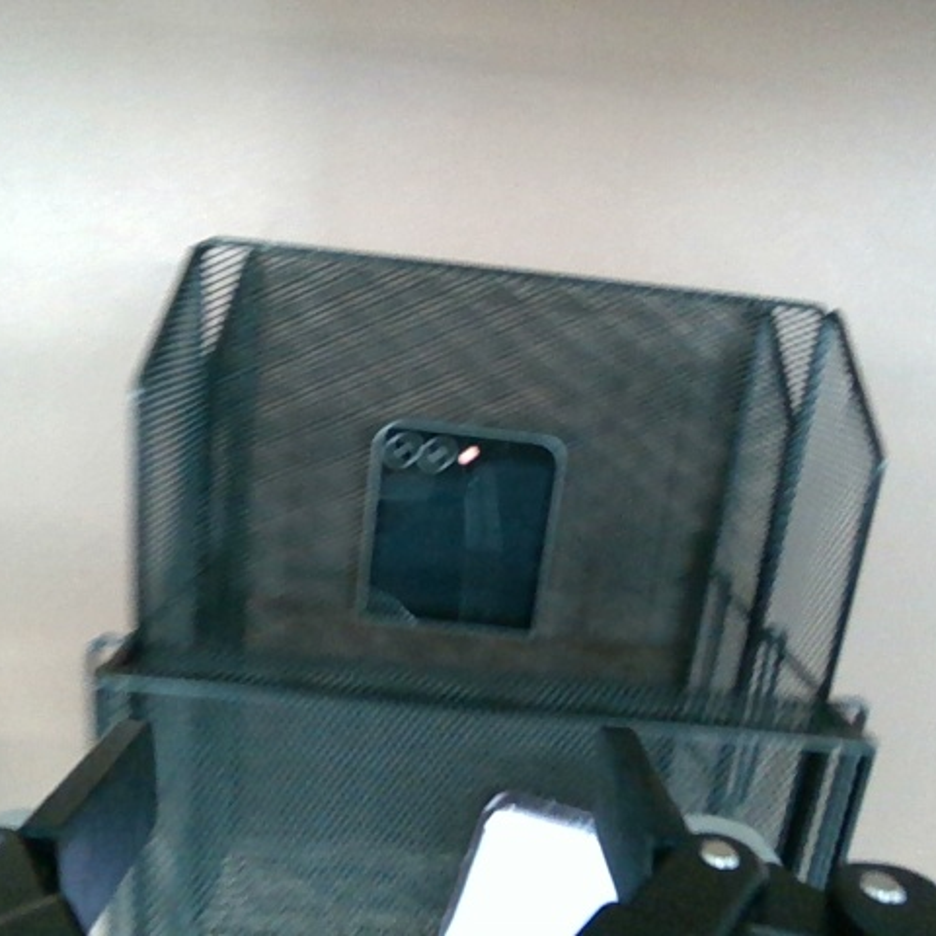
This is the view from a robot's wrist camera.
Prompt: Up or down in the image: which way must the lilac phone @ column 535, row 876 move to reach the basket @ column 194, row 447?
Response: up

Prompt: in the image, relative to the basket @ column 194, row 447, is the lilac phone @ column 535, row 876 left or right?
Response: right

